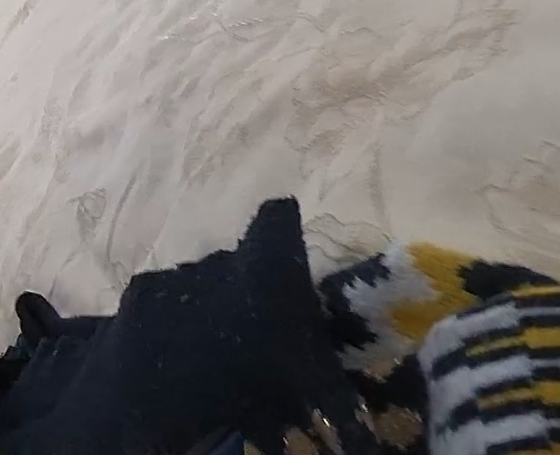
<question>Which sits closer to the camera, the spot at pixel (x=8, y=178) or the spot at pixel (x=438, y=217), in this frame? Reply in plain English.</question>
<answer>Between the spot at pixel (x=8, y=178) and the spot at pixel (x=438, y=217), the one more in the foreground is the spot at pixel (x=438, y=217).</answer>
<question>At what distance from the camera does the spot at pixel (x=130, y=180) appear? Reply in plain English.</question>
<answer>Seen from the camera, the spot at pixel (x=130, y=180) lies at a depth of 12.1 inches.</answer>
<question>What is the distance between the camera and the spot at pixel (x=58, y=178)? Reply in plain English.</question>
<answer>The depth of the spot at pixel (x=58, y=178) is 15.4 inches.</answer>
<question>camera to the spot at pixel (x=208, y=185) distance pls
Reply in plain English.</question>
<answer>In camera coordinates, the spot at pixel (x=208, y=185) has a depth of 9.8 inches.</answer>
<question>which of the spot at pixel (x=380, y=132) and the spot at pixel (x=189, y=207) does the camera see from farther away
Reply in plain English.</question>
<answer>As for the spot at pixel (x=380, y=132) and the spot at pixel (x=189, y=207), the farther away is the spot at pixel (x=189, y=207).</answer>
